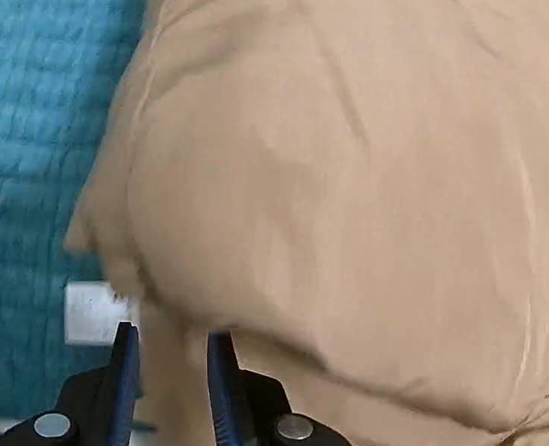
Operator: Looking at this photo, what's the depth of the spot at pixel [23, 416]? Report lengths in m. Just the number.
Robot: 0.147
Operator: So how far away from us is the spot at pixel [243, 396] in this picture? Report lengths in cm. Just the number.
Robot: 9.2
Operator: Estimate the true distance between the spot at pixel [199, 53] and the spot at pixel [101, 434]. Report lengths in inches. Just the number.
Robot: 4.5
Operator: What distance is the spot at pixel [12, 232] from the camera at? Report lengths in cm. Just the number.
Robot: 16.1
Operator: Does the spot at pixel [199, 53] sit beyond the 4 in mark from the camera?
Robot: yes
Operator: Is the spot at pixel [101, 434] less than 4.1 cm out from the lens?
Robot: no
